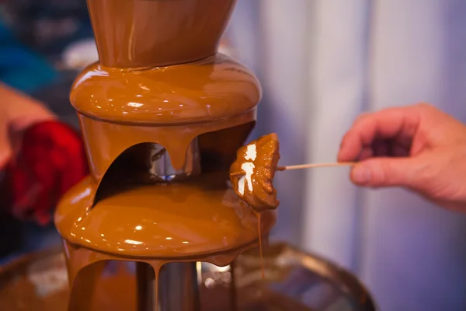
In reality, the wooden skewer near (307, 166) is 0.3 centimetres wide.
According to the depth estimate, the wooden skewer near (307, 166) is 70.0 centimetres from the camera.
